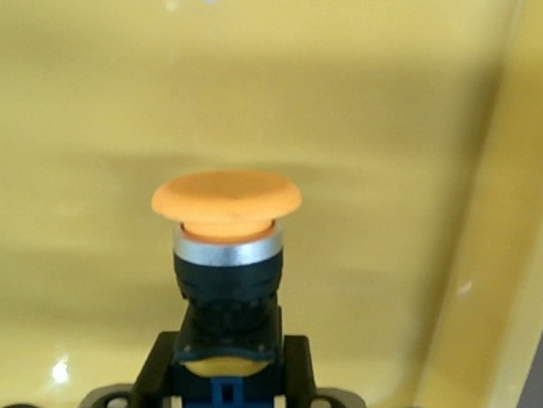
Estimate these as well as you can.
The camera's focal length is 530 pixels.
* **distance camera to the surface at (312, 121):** 177 mm
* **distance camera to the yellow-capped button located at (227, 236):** 138 mm
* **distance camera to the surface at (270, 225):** 143 mm
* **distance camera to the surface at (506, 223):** 180 mm
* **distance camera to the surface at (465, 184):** 191 mm
